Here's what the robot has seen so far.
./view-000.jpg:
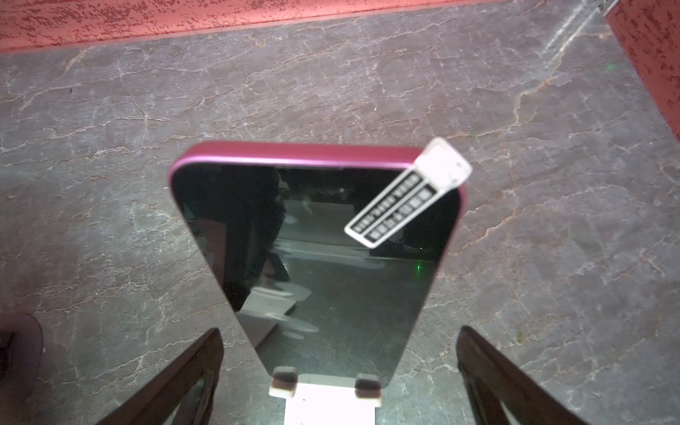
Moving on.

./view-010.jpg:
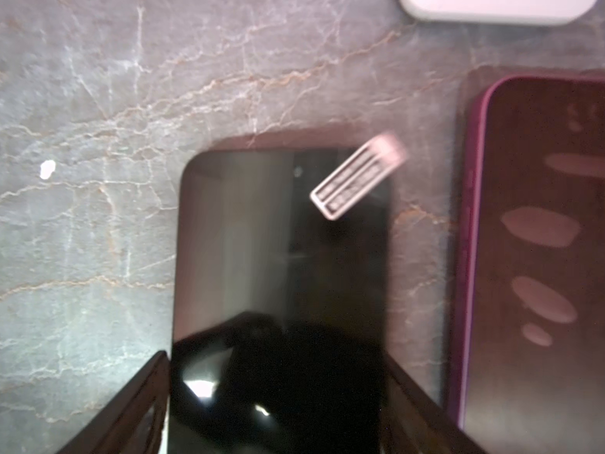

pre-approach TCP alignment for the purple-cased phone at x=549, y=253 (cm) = 9.6 right, then 3.8 up
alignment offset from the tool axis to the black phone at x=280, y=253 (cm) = 0.6 right, then 3.8 up
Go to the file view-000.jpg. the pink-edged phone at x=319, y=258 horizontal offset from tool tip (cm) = 0.4 left
